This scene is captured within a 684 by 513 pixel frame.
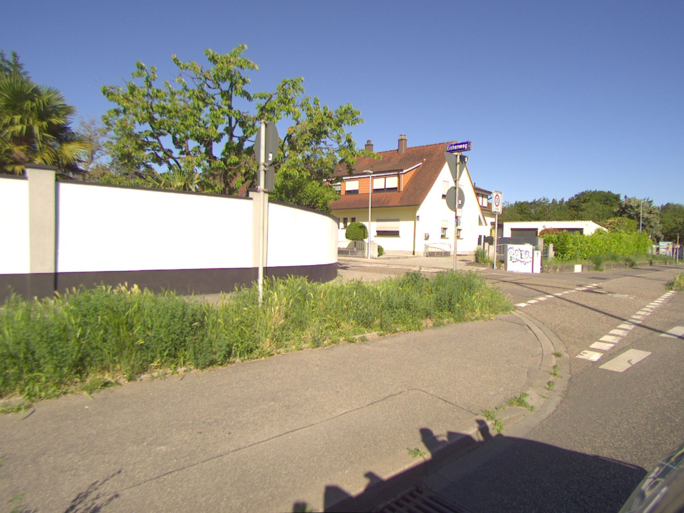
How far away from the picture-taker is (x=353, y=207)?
30308 mm

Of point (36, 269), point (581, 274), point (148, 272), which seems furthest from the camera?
point (581, 274)

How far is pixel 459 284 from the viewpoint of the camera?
7.70m

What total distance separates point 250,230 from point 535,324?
5.94 meters

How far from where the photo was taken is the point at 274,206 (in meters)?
9.60

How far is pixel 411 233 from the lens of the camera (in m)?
27.3

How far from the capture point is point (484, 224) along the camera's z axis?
33.7 m

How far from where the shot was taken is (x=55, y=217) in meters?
6.76

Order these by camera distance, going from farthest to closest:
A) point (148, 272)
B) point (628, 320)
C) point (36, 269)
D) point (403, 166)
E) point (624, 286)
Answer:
1. point (403, 166)
2. point (624, 286)
3. point (628, 320)
4. point (148, 272)
5. point (36, 269)

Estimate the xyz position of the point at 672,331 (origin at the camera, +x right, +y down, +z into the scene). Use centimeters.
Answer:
(558, 123, 732)

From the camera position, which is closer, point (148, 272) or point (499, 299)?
point (148, 272)

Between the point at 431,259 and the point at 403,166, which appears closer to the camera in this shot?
the point at 431,259

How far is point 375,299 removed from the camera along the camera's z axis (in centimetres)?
702

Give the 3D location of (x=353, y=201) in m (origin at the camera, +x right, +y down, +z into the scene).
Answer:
(0.83, -3.73, 29.64)

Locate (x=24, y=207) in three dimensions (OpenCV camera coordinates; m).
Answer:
(-5.01, -0.74, 6.57)

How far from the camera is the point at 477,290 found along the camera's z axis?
8702mm

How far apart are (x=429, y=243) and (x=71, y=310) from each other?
24.3 m

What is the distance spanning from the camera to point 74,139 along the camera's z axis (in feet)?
36.5

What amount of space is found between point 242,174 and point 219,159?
220 cm

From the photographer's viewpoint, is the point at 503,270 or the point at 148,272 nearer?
the point at 148,272

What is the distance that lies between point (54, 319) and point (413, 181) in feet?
84.1

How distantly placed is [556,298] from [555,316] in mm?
2561

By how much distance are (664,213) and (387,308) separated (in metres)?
90.7
